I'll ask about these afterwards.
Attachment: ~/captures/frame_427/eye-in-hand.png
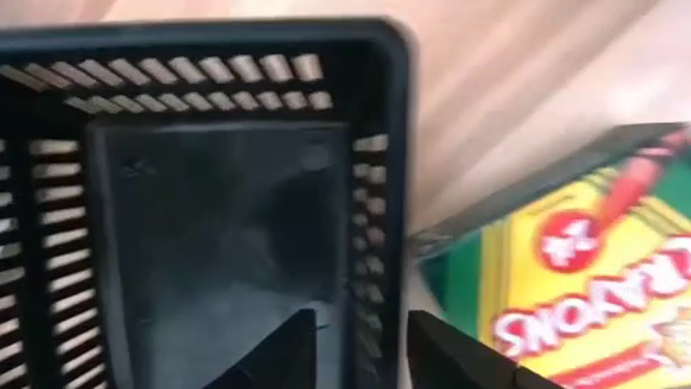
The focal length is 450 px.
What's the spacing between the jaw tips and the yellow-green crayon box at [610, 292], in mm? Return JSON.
{"answer_mm": 64}
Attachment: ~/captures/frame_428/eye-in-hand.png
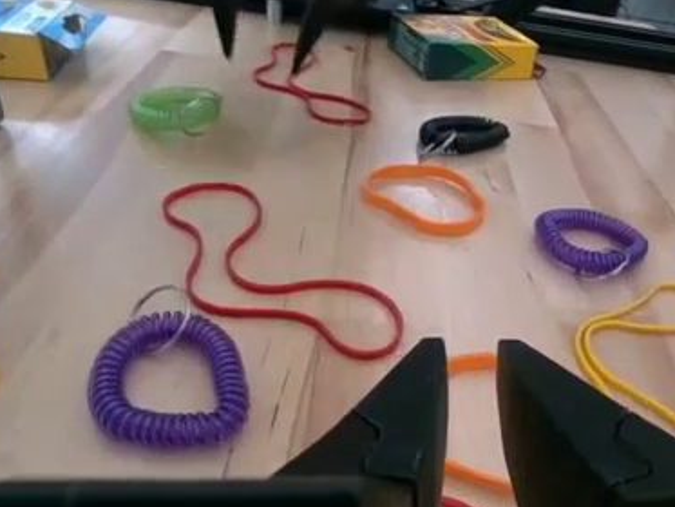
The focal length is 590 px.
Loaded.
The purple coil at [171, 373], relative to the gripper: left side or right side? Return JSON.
{"answer": "left"}
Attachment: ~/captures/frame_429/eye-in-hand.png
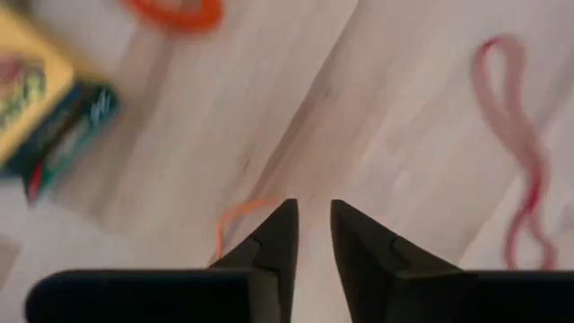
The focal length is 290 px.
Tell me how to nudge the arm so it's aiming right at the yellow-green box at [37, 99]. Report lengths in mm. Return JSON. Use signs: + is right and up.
{"right_mm": -117, "up_mm": 40}
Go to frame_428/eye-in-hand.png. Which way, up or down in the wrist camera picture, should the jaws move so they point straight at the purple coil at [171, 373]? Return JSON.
{"answer": "down"}
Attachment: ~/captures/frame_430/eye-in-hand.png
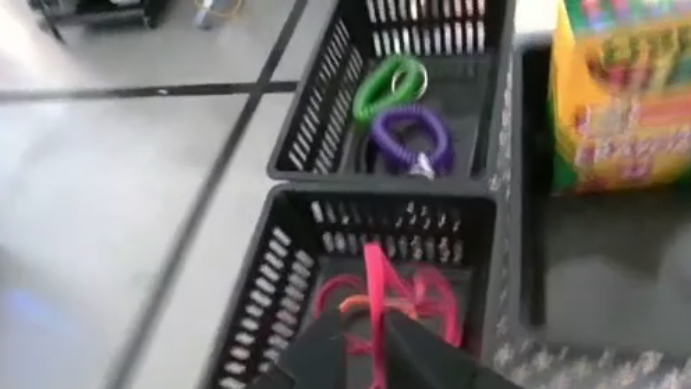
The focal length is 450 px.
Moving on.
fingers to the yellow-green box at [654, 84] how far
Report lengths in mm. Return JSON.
{"answer_mm": 159}
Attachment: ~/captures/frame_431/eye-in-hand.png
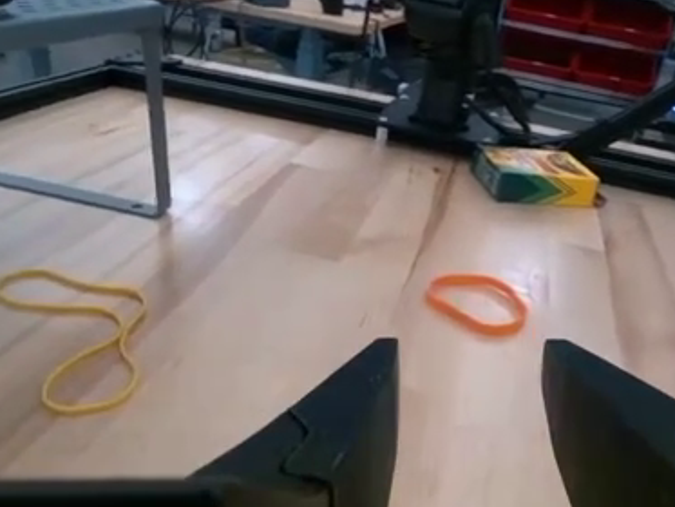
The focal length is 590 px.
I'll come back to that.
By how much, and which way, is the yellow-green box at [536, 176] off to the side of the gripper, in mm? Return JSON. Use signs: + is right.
{"right_mm": 89}
